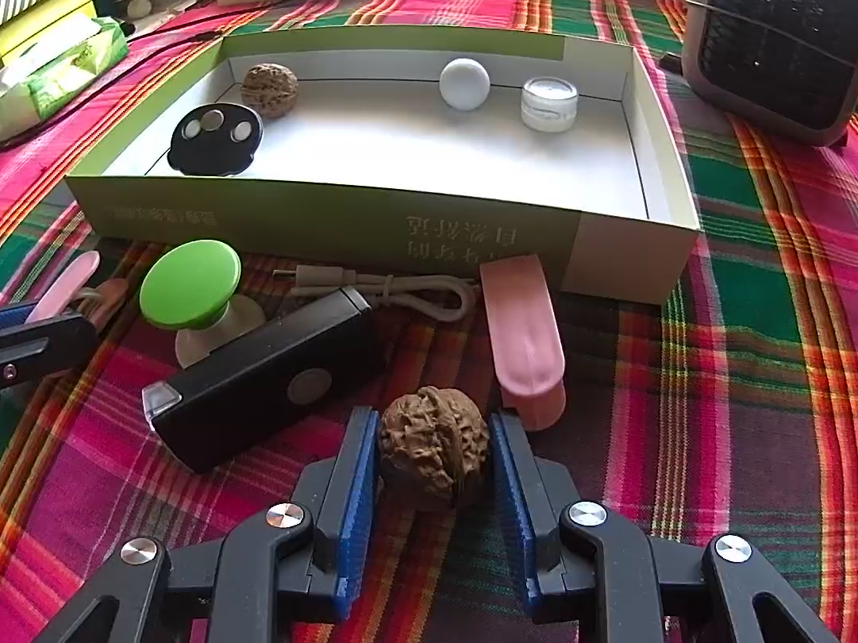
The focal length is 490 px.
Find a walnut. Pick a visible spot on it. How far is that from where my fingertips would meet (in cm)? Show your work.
Where the fingertips would meet: at (432, 433), depth: about 12.9 cm
Walnut: at (434, 438), depth: about 10.5 cm
Ahead = object depth - fingertip depth = 10.5 - 12.9 = -2.4 cm
Right of the fingertips: about 0.0 cm
Down from the fingertips: about -0.6 cm
Total distance = sqrt(ahead^2 + right^2 + down^2) = sqrt((-2.4)^2 + 0.0^2 + (-0.6)^2) = 2.5 cm
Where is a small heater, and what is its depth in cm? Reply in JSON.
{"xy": [782, 1], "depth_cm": 17.3}
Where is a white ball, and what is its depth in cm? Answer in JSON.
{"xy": [465, 83], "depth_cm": 21.9}
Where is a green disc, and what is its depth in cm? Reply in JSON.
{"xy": [187, 287], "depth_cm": 12.7}
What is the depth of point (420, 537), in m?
0.11
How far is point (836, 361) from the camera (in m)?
0.13
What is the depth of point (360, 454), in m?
0.10
